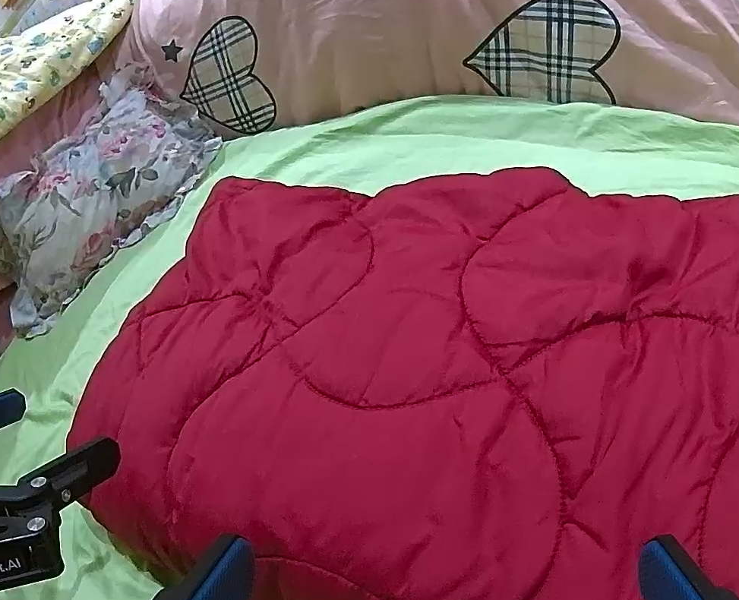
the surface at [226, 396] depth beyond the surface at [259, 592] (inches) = 2.1
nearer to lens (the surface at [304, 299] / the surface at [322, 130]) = surface at [304, 299]
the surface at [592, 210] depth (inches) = 10.3
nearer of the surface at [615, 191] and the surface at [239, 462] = surface at [239, 462]
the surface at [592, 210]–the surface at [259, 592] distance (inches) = 11.2
